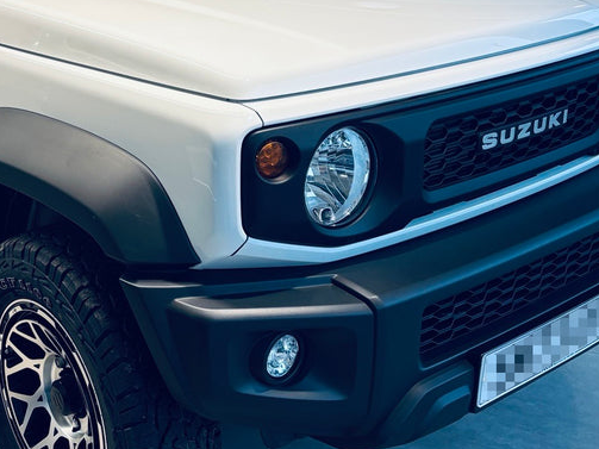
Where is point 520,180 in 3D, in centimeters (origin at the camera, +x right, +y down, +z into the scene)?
(46, -9, 207)

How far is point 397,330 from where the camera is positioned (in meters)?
1.70

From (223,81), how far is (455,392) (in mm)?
736

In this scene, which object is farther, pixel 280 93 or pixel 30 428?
pixel 30 428

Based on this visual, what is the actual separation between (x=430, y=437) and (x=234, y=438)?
521 mm

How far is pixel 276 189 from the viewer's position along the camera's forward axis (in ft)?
5.30

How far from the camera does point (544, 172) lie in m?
2.14

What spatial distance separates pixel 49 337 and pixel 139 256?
420mm

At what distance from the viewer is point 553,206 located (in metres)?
2.10

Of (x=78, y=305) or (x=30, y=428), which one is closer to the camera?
(x=78, y=305)

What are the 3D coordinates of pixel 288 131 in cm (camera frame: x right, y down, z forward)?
(-2, -15, 160)

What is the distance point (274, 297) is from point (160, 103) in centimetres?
39

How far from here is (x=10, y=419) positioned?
84.6 inches

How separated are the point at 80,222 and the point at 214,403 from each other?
40cm

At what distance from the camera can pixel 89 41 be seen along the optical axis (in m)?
1.82

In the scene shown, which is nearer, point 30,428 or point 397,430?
point 397,430

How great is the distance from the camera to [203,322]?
1598 millimetres

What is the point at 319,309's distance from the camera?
5.40ft

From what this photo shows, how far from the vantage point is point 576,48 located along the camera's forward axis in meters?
2.09

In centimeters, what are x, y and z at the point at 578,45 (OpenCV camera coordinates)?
(59, -38, 209)

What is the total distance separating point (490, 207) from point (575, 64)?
0.38 metres
